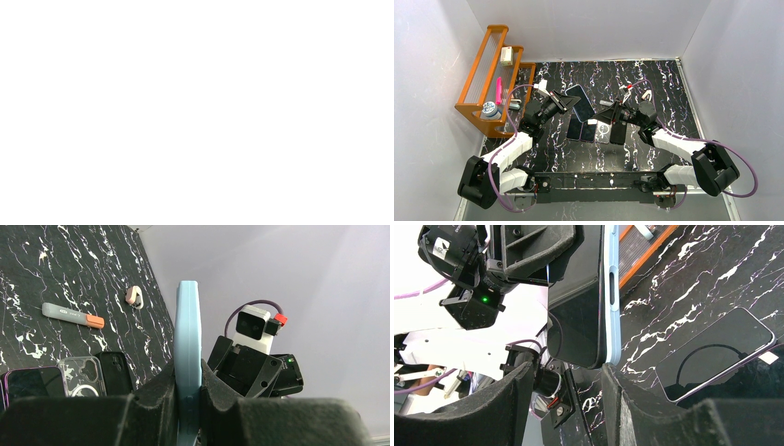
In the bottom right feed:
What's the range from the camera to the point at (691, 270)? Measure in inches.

About 16.6 inches.

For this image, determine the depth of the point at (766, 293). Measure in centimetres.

About 30.5 centimetres.

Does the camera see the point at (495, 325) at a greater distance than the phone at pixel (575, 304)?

Yes.

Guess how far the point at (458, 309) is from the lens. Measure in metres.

About 0.318 metres.

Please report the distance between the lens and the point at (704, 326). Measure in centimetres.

About 34.9 centimetres.

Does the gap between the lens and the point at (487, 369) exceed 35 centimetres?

Yes.

